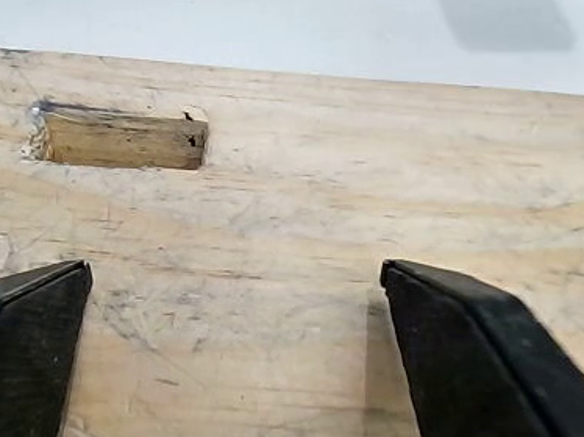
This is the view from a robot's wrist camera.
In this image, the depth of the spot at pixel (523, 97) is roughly 5.5in.
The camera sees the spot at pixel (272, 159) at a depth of 4.7in.
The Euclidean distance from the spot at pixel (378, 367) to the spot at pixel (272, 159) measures 2.2in.
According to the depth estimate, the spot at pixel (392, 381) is 3.9in from the camera.
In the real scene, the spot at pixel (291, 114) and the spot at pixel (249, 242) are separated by 1.6in, point to point.
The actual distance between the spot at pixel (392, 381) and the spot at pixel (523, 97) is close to 3.5in.
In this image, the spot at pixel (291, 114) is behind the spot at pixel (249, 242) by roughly 0.8in.
